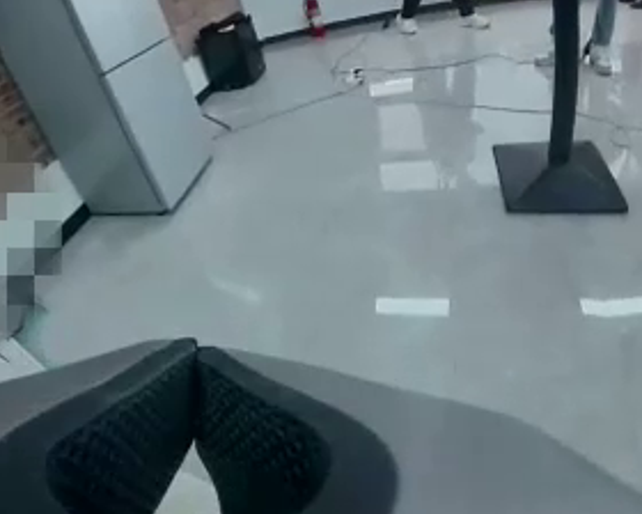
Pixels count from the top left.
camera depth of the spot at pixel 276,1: 308.8 centimetres.
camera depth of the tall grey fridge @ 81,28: 78.1 centimetres.
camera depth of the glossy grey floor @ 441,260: 100.4 centimetres.
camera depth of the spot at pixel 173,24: 204.6 centimetres.
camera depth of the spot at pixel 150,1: 106.1 centimetres.
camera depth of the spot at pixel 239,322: 96.7 centimetres.
